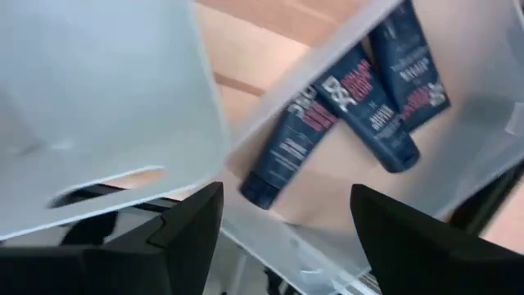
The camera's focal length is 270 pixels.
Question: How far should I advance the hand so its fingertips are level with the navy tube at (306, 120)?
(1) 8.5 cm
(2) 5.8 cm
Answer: (1)

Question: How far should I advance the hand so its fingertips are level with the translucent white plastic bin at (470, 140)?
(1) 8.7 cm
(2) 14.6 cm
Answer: (1)

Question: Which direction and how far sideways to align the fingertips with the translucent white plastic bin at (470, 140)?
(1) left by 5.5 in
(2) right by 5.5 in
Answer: (2)

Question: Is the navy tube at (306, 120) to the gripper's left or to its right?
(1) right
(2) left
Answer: (1)

